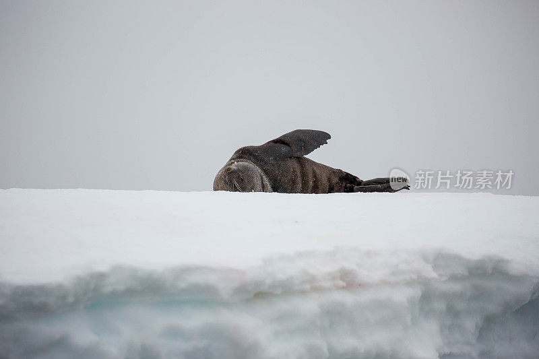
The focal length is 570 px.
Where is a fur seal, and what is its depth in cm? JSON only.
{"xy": [293, 170], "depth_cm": 425.7}
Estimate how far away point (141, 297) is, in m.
1.642
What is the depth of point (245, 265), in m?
1.668
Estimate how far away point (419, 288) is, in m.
1.767
